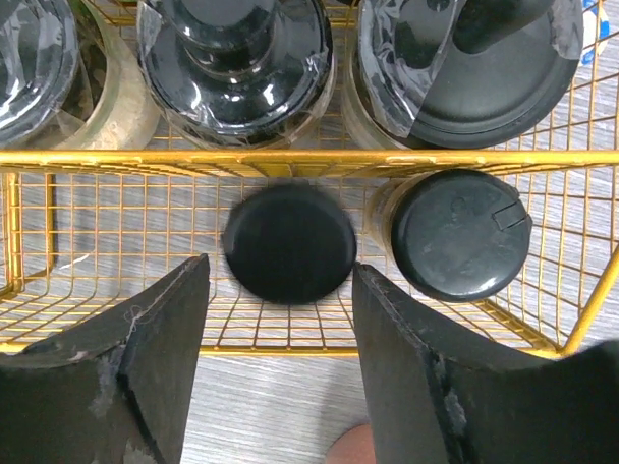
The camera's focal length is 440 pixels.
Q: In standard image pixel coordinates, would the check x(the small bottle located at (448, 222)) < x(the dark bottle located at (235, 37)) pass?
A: no
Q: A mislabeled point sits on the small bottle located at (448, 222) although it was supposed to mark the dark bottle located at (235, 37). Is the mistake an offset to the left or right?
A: right
